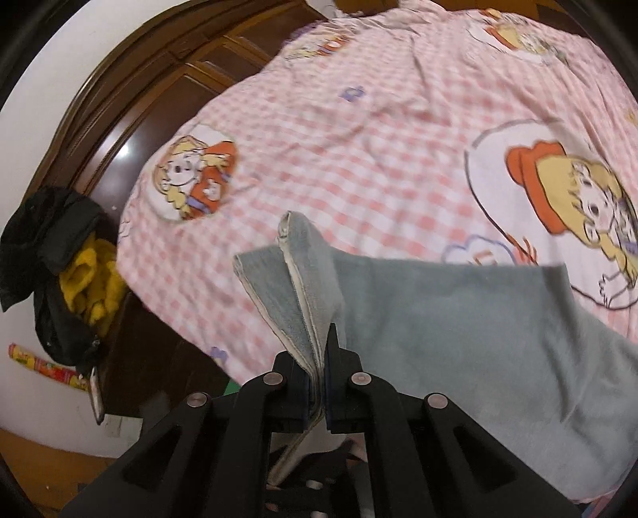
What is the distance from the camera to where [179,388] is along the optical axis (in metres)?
0.615

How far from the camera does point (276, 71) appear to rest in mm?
556

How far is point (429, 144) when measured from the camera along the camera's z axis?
303mm

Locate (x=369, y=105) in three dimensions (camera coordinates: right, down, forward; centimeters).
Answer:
(8.7, -29.0, 36.6)

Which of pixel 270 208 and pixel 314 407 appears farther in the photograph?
pixel 270 208

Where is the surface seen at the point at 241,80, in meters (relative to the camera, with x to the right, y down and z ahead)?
(-0.325, -0.758, 0.745)

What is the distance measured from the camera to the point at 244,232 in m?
0.359

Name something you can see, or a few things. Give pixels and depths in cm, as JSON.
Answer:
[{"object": "pants", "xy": [459, 339], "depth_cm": 18.6}]

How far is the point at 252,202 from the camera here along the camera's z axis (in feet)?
1.330

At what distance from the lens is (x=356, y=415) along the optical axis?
0.065m

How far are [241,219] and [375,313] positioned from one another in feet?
0.886

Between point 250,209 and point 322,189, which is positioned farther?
point 250,209

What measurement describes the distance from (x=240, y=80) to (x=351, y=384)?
3.593ft

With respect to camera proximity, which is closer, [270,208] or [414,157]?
[414,157]

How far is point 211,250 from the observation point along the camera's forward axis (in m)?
0.395

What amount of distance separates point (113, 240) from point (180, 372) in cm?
46.7

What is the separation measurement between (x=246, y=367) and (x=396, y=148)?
39.6 centimetres

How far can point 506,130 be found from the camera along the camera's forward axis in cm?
24.8
